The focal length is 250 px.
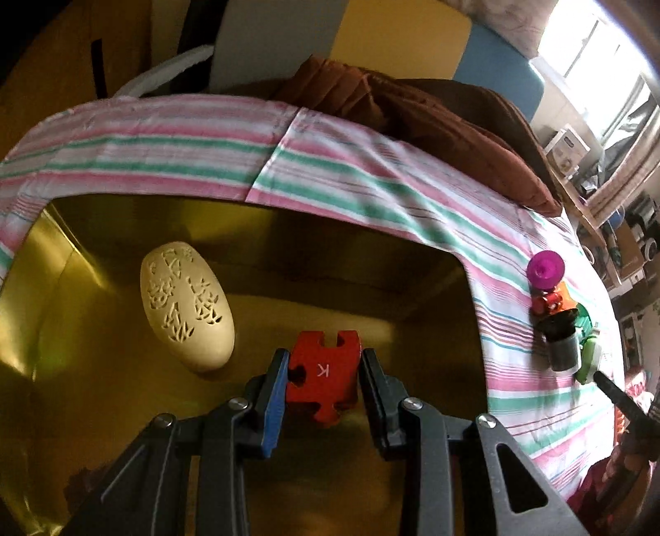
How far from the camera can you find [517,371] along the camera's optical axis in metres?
0.17

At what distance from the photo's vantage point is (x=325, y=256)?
13.8 cm

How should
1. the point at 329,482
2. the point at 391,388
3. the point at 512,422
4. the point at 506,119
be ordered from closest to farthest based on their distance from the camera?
the point at 391,388 → the point at 329,482 → the point at 512,422 → the point at 506,119

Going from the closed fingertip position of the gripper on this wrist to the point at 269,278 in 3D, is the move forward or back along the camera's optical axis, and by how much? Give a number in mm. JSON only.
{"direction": "forward", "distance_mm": 20}

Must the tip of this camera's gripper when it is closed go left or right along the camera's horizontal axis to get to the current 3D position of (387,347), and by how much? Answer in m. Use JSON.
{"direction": "right", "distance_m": 0.038}

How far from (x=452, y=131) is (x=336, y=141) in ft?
0.55

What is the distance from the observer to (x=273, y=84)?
590mm

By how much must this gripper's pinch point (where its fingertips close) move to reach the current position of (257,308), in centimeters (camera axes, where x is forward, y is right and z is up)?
(1.1, -3.8, 2.3)

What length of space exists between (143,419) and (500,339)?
0.26 m

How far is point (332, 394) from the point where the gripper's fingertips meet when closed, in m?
0.03

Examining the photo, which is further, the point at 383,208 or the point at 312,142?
the point at 312,142

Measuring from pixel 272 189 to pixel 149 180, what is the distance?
0.11 metres

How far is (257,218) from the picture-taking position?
11.7cm

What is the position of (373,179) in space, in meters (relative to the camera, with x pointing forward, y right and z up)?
(0.219, 0.045, 0.101)

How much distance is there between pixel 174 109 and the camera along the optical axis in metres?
0.22

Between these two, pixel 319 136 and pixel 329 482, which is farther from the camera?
pixel 319 136

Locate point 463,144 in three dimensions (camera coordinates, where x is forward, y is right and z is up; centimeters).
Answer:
(26.4, 18.4, 19.2)

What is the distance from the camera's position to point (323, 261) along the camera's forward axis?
0.14m

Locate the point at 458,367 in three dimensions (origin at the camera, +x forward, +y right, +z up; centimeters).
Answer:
(11.1, 6.7, -4.0)

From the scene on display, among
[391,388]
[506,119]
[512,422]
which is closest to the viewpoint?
[391,388]

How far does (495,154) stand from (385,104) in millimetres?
169

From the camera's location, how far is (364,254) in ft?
0.44

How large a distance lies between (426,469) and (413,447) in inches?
0.46

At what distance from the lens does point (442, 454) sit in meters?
0.05

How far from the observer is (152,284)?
104mm

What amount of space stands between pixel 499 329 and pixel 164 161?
33.9cm

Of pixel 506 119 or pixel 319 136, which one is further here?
pixel 506 119
